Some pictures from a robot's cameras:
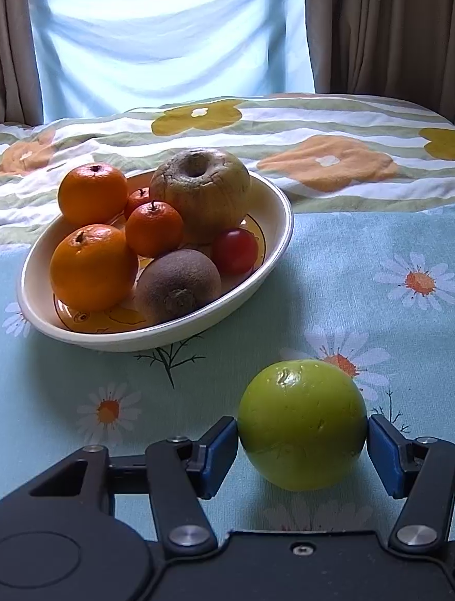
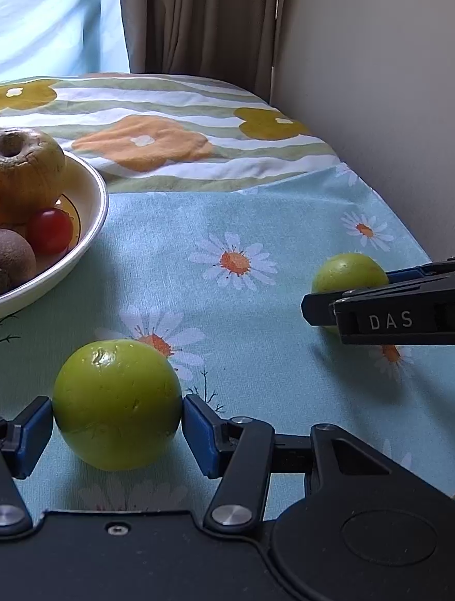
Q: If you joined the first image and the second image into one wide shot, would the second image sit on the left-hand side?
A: no
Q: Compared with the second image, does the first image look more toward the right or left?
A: left
